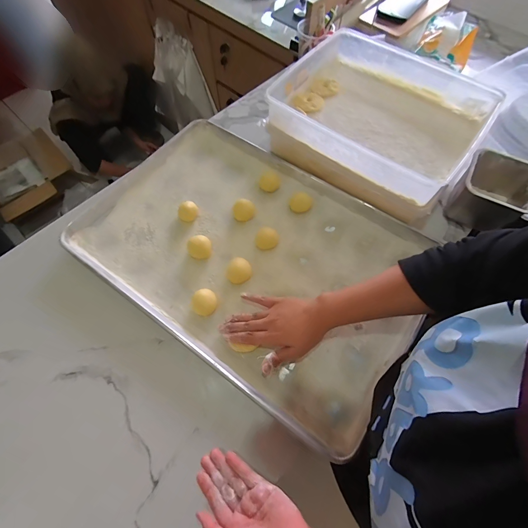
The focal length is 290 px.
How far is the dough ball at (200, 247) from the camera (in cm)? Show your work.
Opposite edges: (199, 234), (199, 260)
True size ~ 4.7 cm
Size in pixels = 260 - 234 = 26 px
Depth = focal length * true size / size in pixels = 290 * 4.7 / 26 = 52.4 cm
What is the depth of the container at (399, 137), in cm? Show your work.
Opposite edges: (286, 71), (466, 164)
True size ~ 42.0 cm
Size in pixels = sqrt((466 - 286)**2 + (164 - 71)**2) = 203 px
Depth = focal length * true size / size in pixels = 290 * 42.0 / 203 = 60.0 cm
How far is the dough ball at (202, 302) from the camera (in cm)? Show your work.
Opposite edges: (204, 288), (204, 316)
True size ~ 4.7 cm
Size in pixels = 316 - 288 = 28 px
Depth = focal length * true size / size in pixels = 290 * 4.7 / 28 = 48.7 cm
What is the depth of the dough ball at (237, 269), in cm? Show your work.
Opposite edges: (238, 257), (238, 284)
True size ~ 4.9 cm
Size in pixels = 284 - 257 = 27 px
Depth = focal length * true size / size in pixels = 290 * 4.9 / 27 = 52.6 cm
